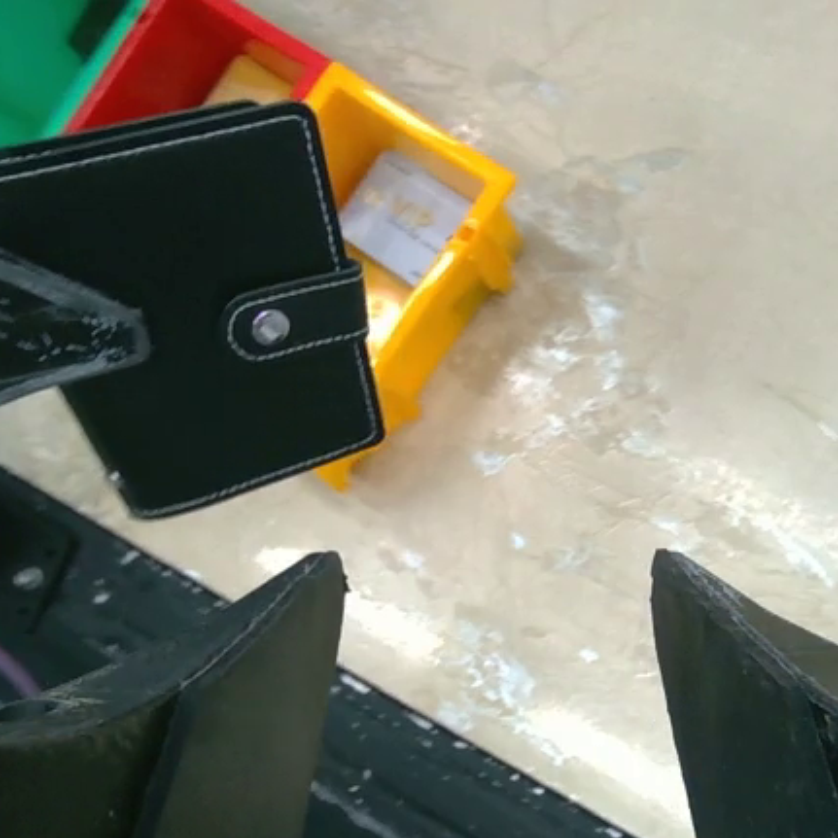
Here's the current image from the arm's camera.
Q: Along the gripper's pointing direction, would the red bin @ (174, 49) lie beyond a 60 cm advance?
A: no
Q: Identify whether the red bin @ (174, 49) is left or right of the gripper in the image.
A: Going by the photo, left.
